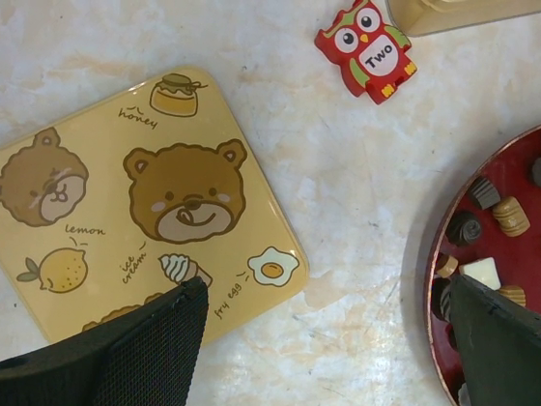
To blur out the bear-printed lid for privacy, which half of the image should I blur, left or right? left
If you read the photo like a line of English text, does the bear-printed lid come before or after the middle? before
